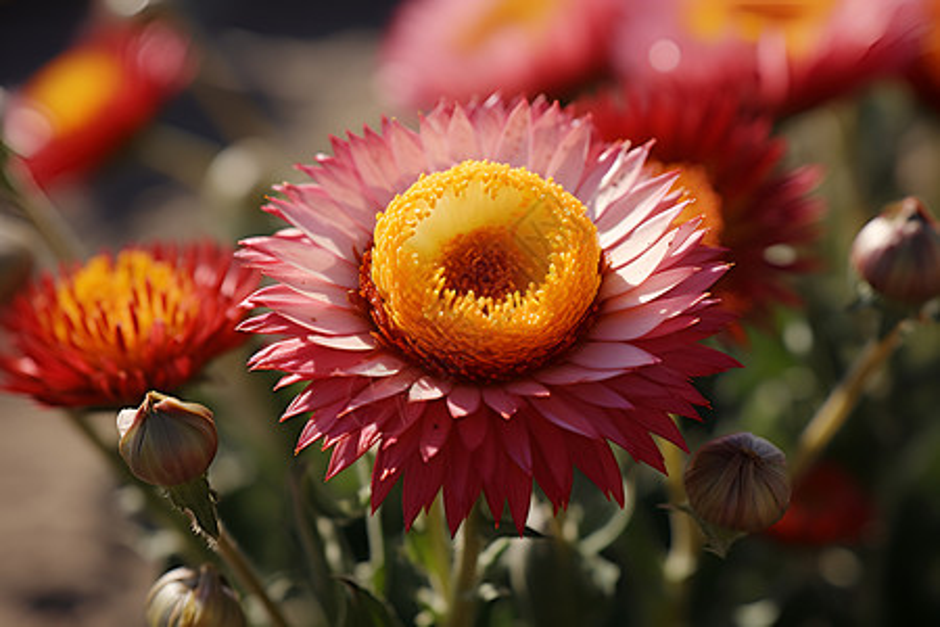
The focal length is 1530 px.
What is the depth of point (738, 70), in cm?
22.3
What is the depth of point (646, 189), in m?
0.160
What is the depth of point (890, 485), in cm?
23.0
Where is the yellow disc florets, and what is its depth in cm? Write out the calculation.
Position in the image: (481, 270)
Edge pixels: (362, 291), (600, 249)
Span in the image = √((600 − 362)² + (291 − 249)²) = 242 px
Actual span ≈ 2.5 cm
Distance from the camera = focal length × actual span / span in the image = 1530 × 2.5 / 242 = 15.8 cm
